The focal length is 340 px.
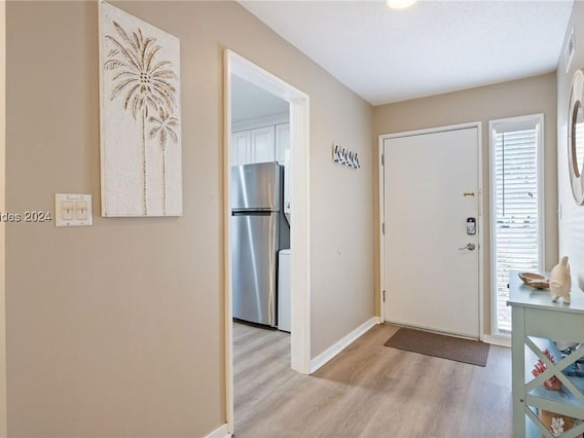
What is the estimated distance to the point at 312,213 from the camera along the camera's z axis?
2700 mm

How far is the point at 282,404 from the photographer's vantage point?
86.4 inches

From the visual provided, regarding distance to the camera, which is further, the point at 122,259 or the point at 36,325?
the point at 122,259

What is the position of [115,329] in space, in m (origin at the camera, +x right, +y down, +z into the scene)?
(-0.71, 0.44, 1.39)

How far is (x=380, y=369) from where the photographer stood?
265 centimetres

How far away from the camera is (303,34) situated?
7.58 ft

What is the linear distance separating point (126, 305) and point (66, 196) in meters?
0.49

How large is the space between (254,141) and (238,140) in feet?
0.90

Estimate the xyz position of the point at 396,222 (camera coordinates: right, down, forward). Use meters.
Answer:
(1.13, 0.04, 3.66)

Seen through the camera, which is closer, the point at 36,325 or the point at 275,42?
the point at 36,325

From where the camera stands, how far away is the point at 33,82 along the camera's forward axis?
3.78ft

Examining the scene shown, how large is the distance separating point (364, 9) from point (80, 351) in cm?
223

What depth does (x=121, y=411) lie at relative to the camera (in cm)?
141

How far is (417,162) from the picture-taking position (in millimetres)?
3515

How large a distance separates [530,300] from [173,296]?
1663 millimetres

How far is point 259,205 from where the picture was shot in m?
3.77

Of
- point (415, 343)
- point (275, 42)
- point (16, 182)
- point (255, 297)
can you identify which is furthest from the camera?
point (255, 297)

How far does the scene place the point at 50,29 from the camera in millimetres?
1190

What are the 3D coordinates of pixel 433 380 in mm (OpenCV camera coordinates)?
(1029, 1176, 2452)

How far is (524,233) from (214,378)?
2.91 m

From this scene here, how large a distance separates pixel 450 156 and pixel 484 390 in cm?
208

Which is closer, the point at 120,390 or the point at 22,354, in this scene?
the point at 22,354

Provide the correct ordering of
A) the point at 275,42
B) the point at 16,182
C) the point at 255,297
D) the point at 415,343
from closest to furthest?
1. the point at 16,182
2. the point at 275,42
3. the point at 415,343
4. the point at 255,297
